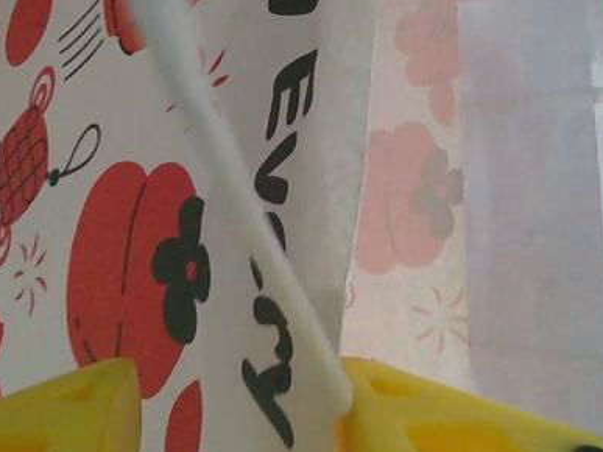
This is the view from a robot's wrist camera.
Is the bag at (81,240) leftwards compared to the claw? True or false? True
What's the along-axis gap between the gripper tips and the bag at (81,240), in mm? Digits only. 67
